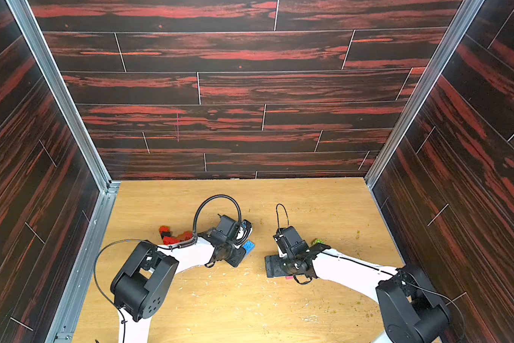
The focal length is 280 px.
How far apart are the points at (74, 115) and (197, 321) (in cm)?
81.9
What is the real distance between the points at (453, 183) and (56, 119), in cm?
125.2
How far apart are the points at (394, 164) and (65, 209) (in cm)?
124.6
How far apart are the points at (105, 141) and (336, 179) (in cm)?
99.9
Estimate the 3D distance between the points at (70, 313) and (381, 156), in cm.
128.0
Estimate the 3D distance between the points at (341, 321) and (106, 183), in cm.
107.2
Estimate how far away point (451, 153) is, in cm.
80.8
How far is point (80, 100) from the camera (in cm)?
94.4
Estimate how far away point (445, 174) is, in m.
0.829
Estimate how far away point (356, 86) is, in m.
0.917
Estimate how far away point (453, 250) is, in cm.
80.3
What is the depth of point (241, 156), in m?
1.147
